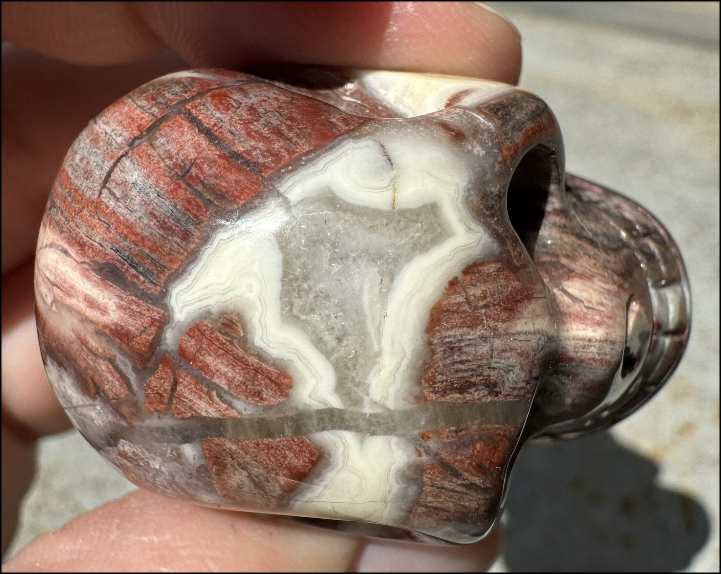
Side to side, the width of the crystal skull seen at (343, 294) is about 3 centimeters.
From the viewpoint of this photo, the crystal skull seen at (343, 294) is 8 centimeters away.
